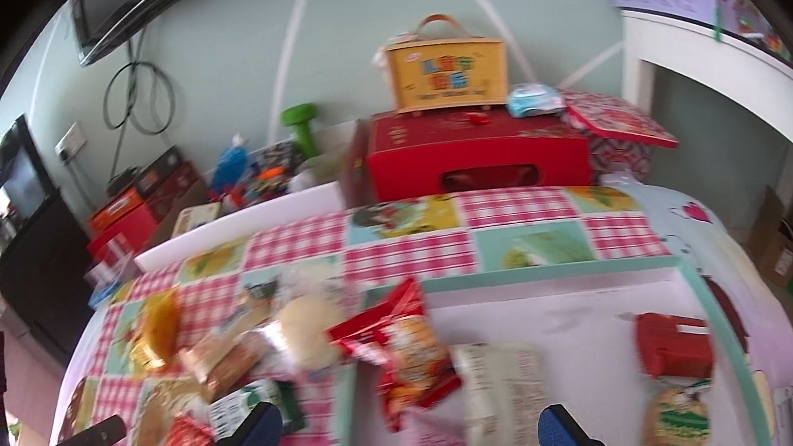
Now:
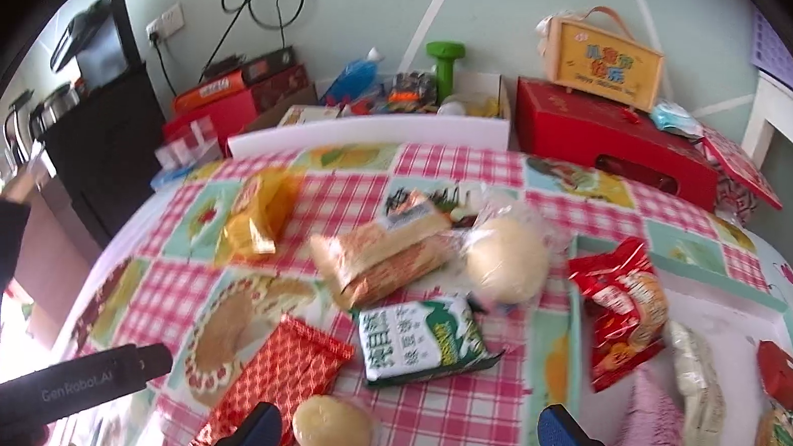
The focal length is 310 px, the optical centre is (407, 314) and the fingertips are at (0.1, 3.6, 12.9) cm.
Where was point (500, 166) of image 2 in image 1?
[326, 232]
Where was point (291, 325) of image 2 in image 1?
[182, 418]
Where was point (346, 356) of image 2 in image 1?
[212, 435]
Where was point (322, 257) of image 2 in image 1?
[189, 365]
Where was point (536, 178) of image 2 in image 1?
[357, 233]
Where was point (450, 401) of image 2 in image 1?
out of view
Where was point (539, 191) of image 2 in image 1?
[357, 248]
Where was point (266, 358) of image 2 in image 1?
[169, 445]
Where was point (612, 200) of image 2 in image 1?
[435, 227]
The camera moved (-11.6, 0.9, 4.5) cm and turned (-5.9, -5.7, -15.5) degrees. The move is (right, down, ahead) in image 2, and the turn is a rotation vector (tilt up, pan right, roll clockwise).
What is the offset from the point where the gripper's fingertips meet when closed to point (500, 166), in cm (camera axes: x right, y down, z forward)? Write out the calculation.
In image 1: (326, 232)
Lens distortion: too large to triangulate
Estimated depth ≈ 26.8 cm
Right of the camera ≈ 9.1 cm
Down from the camera ≈ -14.5 cm
Offset = (right, down, depth) - fingertips = (9.1, -14.5, 26.8) - (0.1, 3.6, 12.9) = (9.0, -18.1, 13.9) cm
Between the fingers? no
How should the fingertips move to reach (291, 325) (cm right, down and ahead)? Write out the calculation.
In image 1: (182, 418)
Lens distortion: too large to triangulate
Estimated depth ≈ 18.5 cm
Right of the camera ≈ -7.3 cm
Down from the camera ≈ 0.7 cm
Offset = (right, down, depth) - fingertips = (-7.3, 0.7, 18.5) - (0.1, 3.6, 12.9) = (-7.4, -2.9, 5.6) cm
Between the fingers? no
